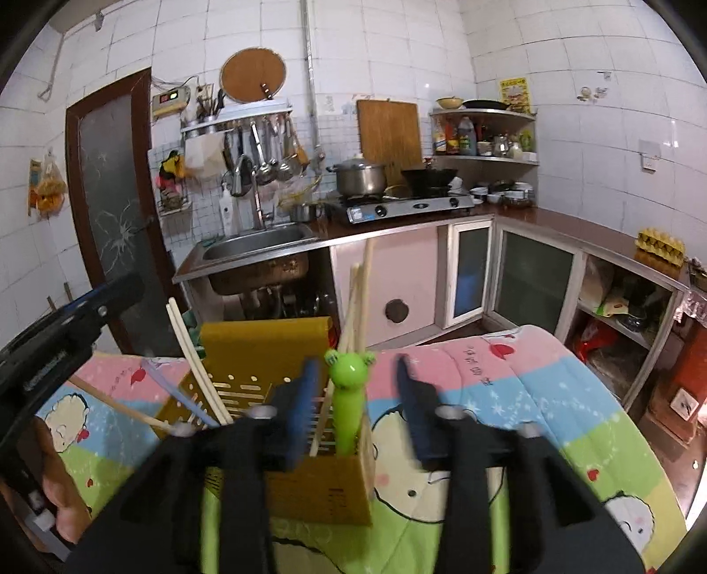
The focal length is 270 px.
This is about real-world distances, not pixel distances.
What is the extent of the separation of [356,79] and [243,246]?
1195 mm

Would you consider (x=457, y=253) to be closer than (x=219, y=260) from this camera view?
No

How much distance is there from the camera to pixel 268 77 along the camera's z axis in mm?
1086

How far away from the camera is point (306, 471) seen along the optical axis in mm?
126

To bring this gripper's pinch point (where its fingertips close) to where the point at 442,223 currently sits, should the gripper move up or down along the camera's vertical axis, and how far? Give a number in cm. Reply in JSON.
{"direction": "up", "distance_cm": 34.2}

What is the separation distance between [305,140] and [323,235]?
673mm

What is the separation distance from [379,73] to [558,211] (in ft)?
4.721

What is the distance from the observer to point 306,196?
1414 mm

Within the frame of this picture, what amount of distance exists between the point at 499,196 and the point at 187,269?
1.744 meters

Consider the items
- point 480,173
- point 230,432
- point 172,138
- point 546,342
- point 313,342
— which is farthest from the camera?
point 480,173

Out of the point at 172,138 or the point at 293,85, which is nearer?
the point at 172,138

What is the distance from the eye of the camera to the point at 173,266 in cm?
130.4

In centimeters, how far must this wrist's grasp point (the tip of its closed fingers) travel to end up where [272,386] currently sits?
10.3

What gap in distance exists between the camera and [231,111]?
1.070m

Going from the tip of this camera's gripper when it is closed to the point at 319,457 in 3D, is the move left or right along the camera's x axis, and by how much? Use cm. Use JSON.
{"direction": "left", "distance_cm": 1.9}

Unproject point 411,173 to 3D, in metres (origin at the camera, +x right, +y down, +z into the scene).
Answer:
(0.293, -0.600, 1.294)

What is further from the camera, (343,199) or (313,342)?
(343,199)

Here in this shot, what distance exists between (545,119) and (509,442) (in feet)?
6.470

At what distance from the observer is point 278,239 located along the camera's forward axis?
1118 millimetres

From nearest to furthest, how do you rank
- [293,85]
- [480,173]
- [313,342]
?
[313,342] < [293,85] < [480,173]

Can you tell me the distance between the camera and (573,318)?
3.179ft

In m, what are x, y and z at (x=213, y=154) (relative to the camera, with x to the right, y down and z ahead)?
(-0.673, -0.648, 1.060)

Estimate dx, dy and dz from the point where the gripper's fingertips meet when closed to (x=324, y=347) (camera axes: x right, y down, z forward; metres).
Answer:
(-0.021, 0.002, 0.051)

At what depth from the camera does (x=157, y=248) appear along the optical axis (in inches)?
48.35

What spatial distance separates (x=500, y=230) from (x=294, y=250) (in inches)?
41.12

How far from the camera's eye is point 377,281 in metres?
1.231

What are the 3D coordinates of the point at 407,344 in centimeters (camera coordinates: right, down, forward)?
(27.5, 28.1, 138.2)
